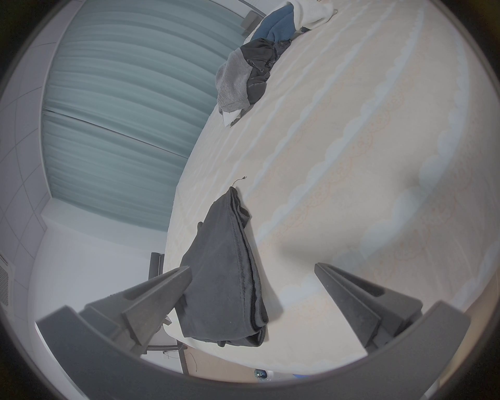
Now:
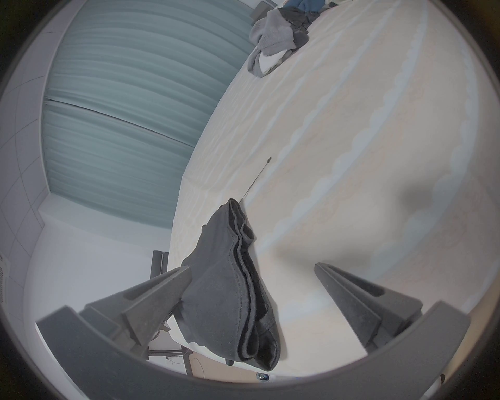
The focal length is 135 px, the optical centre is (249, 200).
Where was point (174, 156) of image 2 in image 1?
[169, 166]
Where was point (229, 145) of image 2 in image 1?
[200, 192]
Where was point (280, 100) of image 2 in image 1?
[224, 176]
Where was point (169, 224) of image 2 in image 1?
[165, 227]
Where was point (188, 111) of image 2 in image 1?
[181, 124]
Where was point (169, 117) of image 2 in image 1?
[163, 130]
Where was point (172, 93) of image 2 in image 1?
[164, 108]
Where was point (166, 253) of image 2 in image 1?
[163, 255]
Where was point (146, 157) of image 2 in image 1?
[143, 167]
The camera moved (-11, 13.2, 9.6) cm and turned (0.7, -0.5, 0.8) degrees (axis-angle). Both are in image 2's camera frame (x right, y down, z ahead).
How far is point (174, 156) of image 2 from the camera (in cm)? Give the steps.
In image 1: (169, 166)
Lens distortion: too large to triangulate
Depth ~ 148.2 cm
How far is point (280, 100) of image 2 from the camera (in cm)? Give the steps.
In image 1: (224, 176)
Lens distortion: too large to triangulate
Depth ~ 20.7 cm
